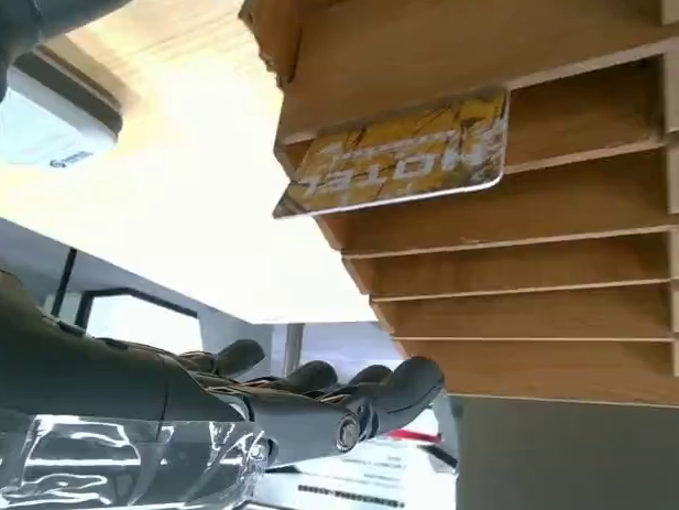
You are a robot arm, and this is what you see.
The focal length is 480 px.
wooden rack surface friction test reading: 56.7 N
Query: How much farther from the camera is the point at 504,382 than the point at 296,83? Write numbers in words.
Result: five centimetres
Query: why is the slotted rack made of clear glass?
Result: It isn't glass, the rack looks like brown wood.
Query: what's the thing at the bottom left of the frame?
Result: a dark grey robot hand
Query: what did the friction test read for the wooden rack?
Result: 56.7 N
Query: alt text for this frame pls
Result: A dark robotic hand near a wooden slotted rack with a yellow card sticking out of one slot, seen upside down.
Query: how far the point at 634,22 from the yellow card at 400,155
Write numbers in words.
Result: five centimetres
